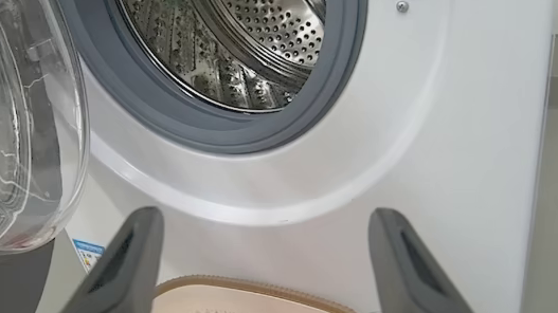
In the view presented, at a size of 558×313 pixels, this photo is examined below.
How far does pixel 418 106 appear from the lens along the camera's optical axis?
0.418m

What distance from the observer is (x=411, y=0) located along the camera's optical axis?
388mm

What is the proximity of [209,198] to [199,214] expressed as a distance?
2.1 centimetres

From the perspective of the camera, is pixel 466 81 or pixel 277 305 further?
pixel 277 305

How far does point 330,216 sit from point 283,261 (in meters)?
0.095

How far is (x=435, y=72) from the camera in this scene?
0.402 m

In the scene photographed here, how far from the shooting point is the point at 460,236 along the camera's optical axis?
447 mm

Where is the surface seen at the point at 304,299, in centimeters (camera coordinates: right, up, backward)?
(2.5, -15.5, -56.0)

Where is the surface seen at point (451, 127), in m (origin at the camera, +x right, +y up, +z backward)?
(0.128, 0.022, -0.402)

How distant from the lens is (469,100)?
387 millimetres

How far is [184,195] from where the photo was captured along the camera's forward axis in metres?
0.593

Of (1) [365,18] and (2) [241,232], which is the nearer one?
(1) [365,18]

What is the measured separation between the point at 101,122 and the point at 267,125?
21.9 cm

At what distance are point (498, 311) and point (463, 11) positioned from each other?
27.0 centimetres

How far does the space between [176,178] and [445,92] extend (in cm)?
31.8

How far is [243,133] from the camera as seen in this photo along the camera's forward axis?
1.694 ft

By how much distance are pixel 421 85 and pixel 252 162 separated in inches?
7.58

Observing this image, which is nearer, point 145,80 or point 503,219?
point 503,219

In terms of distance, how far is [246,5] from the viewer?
0.743m

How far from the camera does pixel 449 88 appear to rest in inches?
15.29

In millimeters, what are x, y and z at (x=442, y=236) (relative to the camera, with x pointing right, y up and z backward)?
(138, -69, -455)
